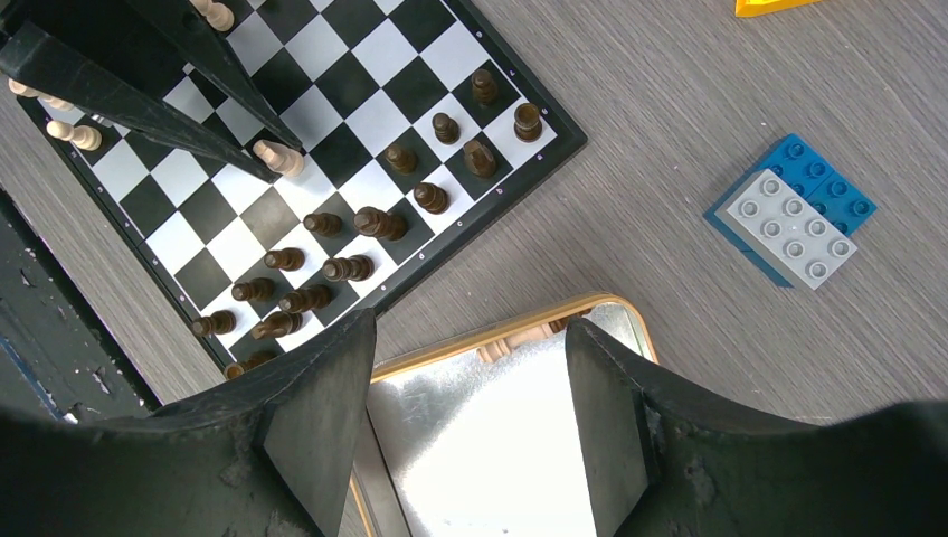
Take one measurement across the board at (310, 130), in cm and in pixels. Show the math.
Actual span ≈ 20.8 cm
Endpoints: (233, 28), (422, 278)
Span in the image = √((422 − 233)² + (278 − 28)²) = 313 px
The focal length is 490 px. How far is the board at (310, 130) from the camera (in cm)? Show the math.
Depth = focal length × actual span ÷ span in the image = 490 × 20.8 ÷ 313 = 32.6 cm
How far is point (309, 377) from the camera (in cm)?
9.4
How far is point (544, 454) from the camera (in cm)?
31.2
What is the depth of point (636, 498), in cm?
8.3
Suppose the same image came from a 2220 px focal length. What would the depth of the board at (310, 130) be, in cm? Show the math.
Depth = focal length × actual span ÷ span in the image = 2220 × 20.8 ÷ 313 = 147.5 cm
